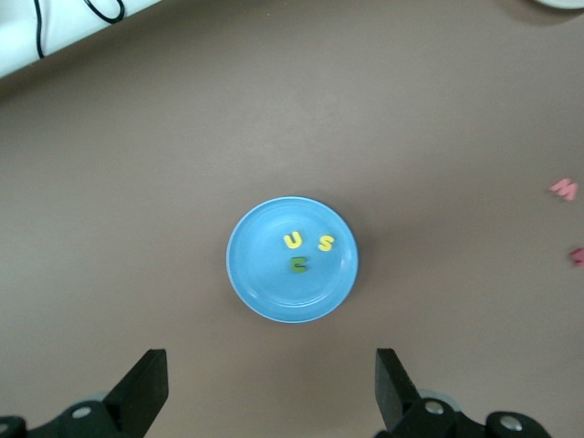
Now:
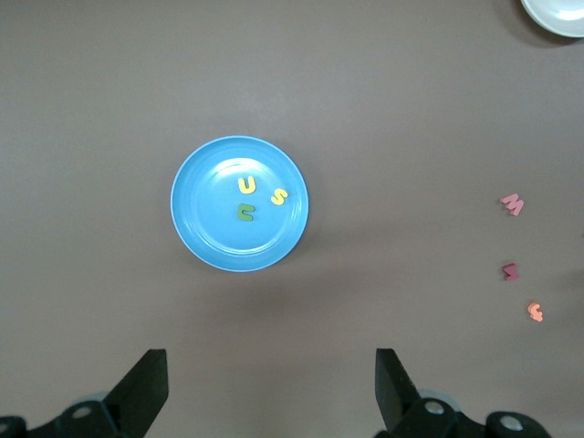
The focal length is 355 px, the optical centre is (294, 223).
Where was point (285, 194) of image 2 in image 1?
[331, 239]
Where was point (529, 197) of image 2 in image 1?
[581, 178]
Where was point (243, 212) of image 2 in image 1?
[295, 265]
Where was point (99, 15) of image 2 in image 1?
[127, 124]
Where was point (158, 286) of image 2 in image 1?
[235, 348]
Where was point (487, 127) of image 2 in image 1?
[516, 121]
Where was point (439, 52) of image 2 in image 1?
[447, 63]
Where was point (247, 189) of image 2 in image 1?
[294, 243]
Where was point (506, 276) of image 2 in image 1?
[576, 262]
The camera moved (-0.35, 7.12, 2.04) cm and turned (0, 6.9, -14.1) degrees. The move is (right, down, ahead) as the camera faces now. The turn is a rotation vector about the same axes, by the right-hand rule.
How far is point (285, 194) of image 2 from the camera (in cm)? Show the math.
In image 1: (331, 239)
Lens distortion: small
With the camera's turn undone = (331, 239) rotated by (0, -6.9, 14.1) degrees = (284, 242)
Disparity in y = 242 − 194 = 48 px
Pixels from centre = 242 − 223 = 19 px
Depth = (focal length × move down − pixels from centre × move ahead) / disparity = (355 × 7.12 − 19 × 2.04) / 48 = (2527.6 − 38.76) / 48 = 2488.84 / 48 = 51.9 cm
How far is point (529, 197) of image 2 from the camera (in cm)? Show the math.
In image 1: (581, 178)
Lens distortion: small
With the camera's turn undone = (581, 178) rotated by (0, -6.9, 14.1) degrees = (519, 242)
Disparity in y = 242 − 197 = 45 px
Pixels from centre = 242 − 223 = 19 px
Depth = (focal length × move down − pixels from centre × move ahead) / disparity = (355 × 7.12 − 19 × 2.04) / 45 = (2527.6 − 38.76) / 45 = 2488.84 / 45 = 55.3 cm
